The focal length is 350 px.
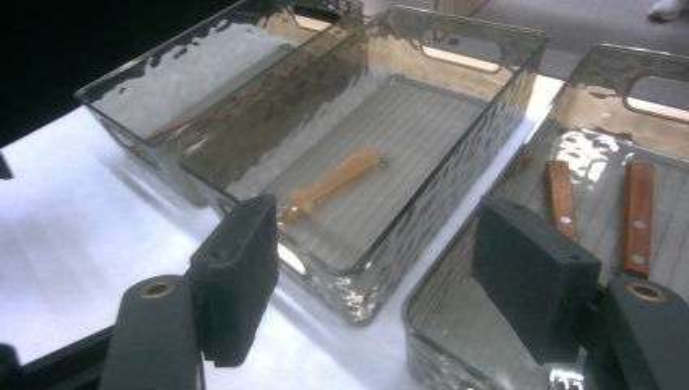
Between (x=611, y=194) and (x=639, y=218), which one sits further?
(x=611, y=194)

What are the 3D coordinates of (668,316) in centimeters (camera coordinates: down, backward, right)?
(2.0, -5.8, 5.3)

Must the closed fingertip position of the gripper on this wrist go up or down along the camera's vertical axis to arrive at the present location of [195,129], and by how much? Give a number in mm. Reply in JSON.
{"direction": "up", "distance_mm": 57}

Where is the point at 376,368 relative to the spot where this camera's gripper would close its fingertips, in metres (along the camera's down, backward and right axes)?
(0.097, -0.098, 0.010)

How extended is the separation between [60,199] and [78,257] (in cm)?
9.0

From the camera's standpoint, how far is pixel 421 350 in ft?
0.514

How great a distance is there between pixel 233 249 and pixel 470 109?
329 millimetres

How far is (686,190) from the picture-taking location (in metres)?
0.258

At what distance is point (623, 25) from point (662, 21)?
16.0 centimetres

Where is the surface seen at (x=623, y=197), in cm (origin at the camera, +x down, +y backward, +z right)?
(0.2, -26.1, 20.8)

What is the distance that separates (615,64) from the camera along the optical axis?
262mm

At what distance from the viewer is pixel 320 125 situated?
34.8cm

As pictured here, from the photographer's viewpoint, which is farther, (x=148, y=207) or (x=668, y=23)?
(x=668, y=23)

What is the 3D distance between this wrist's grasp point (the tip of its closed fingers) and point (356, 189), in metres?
0.189

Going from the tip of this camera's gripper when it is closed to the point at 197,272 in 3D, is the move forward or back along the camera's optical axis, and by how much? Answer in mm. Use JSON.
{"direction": "back", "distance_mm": 46}

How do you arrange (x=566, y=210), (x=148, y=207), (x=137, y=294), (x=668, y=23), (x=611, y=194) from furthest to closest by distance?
(x=668, y=23) > (x=148, y=207) > (x=611, y=194) > (x=566, y=210) > (x=137, y=294)

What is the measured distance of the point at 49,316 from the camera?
0.264m

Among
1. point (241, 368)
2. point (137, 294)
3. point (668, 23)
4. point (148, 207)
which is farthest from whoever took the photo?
point (668, 23)

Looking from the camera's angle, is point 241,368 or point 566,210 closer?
point 241,368

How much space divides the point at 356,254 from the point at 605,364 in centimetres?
20.2

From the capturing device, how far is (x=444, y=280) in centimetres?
18.8

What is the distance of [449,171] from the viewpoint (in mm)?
222

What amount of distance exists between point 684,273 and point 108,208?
0.451 m

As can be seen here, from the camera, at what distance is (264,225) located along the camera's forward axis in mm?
85

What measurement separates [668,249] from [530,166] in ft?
0.327

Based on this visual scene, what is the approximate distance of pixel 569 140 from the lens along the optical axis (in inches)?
11.92

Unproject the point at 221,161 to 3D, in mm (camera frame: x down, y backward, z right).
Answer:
(-25, -270, -93)
